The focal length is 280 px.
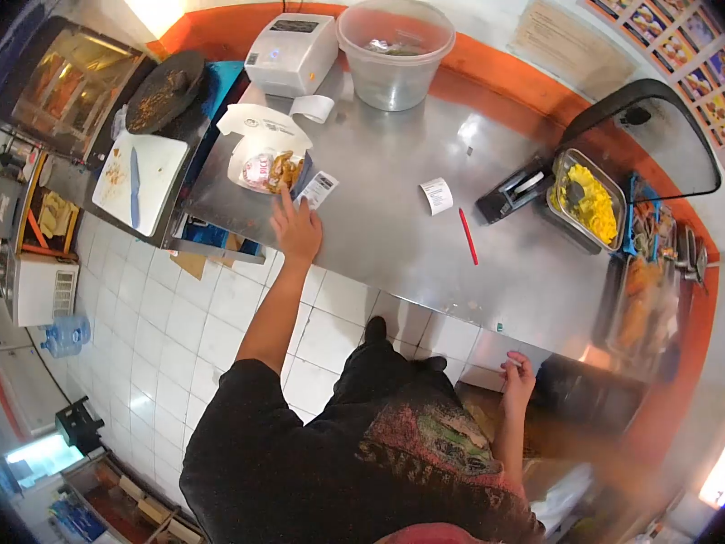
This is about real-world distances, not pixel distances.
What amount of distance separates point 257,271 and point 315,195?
96.2cm

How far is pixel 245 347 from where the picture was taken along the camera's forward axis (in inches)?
17.39

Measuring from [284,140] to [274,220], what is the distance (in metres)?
0.23

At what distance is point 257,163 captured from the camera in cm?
59.3

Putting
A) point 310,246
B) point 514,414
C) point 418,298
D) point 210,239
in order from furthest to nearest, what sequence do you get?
point 210,239 → point 418,298 → point 310,246 → point 514,414

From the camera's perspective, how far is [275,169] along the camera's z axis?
23.83 inches

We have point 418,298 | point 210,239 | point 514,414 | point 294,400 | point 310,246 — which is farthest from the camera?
point 294,400

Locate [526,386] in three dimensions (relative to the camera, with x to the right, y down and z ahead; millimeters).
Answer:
(319, 227, 445)

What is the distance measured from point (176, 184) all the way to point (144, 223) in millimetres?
172

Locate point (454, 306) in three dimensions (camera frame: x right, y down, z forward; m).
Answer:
(0.217, 0.083, 0.633)

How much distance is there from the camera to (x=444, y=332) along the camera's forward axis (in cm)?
147.5

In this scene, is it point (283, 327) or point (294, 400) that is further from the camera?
point (294, 400)

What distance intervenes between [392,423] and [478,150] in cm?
115.1

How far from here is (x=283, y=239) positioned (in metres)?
0.57

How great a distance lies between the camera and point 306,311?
1.46m

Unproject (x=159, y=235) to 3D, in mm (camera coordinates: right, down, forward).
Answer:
(-589, -100, 651)

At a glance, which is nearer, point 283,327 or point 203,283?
point 283,327

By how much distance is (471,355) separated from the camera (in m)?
1.44

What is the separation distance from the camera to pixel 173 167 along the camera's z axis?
25.53 inches

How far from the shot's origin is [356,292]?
4.964 ft

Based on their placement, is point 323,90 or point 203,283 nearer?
point 323,90

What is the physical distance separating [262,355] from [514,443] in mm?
495

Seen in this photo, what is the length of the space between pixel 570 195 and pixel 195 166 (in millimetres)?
1083
